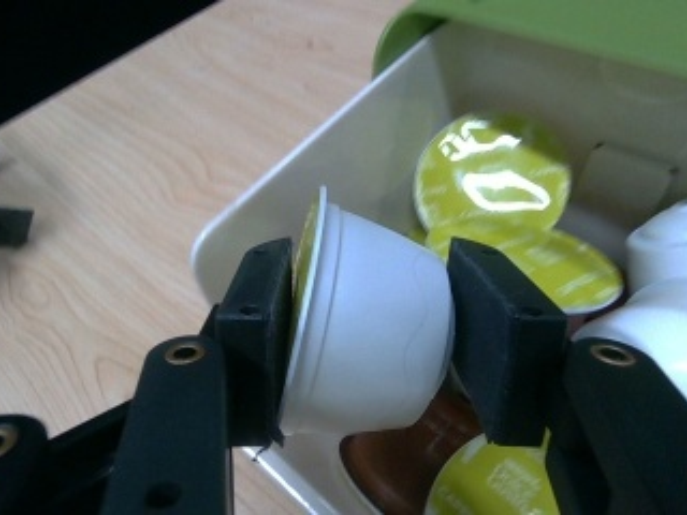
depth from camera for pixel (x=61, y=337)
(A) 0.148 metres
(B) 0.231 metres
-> (B)
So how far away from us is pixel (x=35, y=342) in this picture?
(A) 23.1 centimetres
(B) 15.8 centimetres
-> (A)
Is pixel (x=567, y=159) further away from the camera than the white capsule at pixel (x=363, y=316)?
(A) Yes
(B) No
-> (A)
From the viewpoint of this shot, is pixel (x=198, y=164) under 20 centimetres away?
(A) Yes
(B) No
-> (B)
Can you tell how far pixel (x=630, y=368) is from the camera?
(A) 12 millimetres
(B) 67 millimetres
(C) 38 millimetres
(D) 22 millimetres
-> (B)
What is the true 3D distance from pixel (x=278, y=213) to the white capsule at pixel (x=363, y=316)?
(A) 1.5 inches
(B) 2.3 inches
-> (B)
